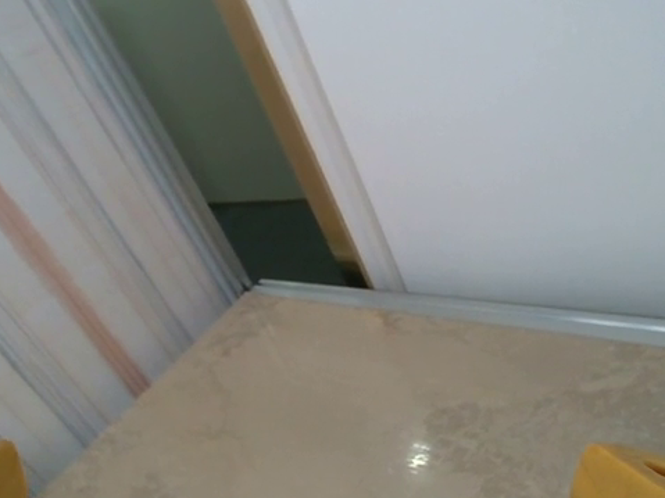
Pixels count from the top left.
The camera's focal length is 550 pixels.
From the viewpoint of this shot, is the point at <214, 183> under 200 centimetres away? No
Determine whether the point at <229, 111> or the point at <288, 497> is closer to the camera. The point at <288, 497>
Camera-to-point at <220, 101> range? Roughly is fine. 323 centimetres
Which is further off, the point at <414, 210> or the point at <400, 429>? The point at <414, 210>
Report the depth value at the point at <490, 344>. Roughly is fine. 62 centimetres
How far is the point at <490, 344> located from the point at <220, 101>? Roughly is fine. 291 centimetres
